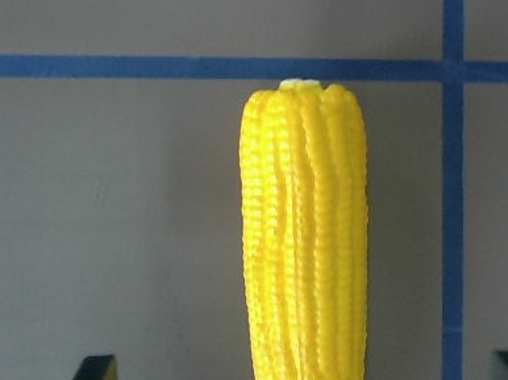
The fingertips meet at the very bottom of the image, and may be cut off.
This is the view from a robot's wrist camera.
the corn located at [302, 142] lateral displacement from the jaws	Right by 0.7 cm
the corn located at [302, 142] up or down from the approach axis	Up
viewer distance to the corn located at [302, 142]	22.6 cm
